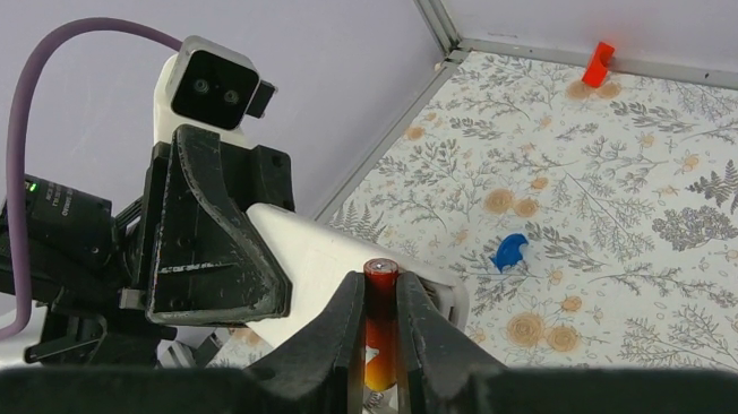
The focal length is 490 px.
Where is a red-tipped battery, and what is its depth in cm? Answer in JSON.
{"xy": [380, 268], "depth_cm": 14.2}
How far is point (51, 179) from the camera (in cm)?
62.2
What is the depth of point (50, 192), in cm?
28.3
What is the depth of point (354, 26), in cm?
80.4
